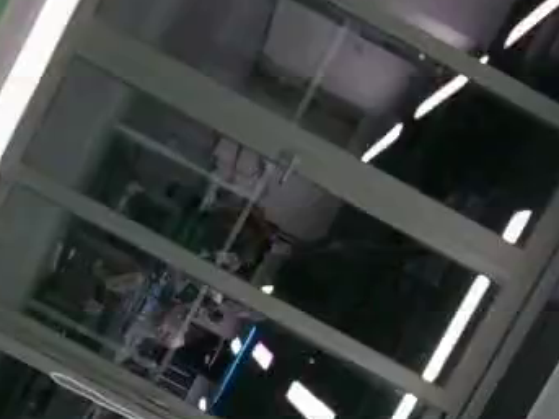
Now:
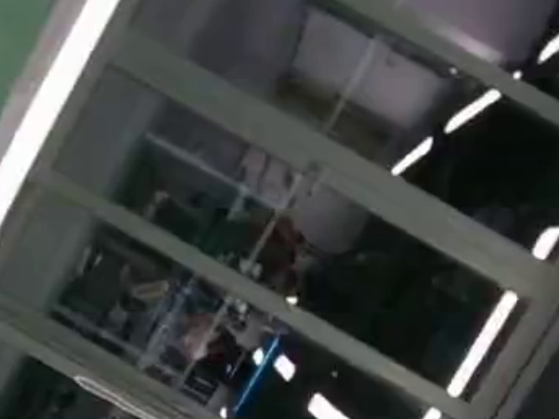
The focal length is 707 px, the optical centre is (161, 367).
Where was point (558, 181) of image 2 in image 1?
[526, 165]
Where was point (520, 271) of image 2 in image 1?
[491, 255]
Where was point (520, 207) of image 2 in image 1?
[490, 192]
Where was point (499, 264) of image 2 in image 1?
[470, 249]
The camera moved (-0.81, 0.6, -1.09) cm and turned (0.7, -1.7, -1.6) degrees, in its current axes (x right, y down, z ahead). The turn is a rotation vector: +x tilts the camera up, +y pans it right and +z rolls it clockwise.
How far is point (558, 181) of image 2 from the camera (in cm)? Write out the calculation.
Same point in image 1: (526, 165)
Lens distortion: small
Without the rotation = (526, 165) rotated by (-0.7, 1.7, 1.6) degrees = (557, 182)
Shift in x = 557 - 558 = -1 px, too small to triangulate
Estimated depth ≈ 248.7 cm
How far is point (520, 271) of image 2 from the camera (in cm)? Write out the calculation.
Same point in image 1: (491, 255)
Lens distortion: small
Without the rotation = (491, 255) rotated by (-0.7, 1.7, 1.6) degrees = (519, 272)
Shift in x = 519 - 520 = -1 px, too small to triangulate
Estimated depth ≈ 246.9 cm
